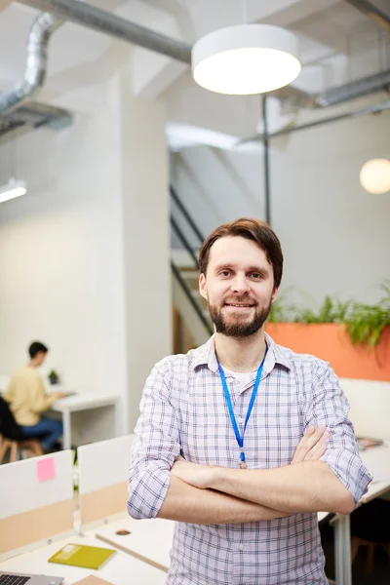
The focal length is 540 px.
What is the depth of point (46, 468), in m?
2.240
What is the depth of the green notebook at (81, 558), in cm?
205.9
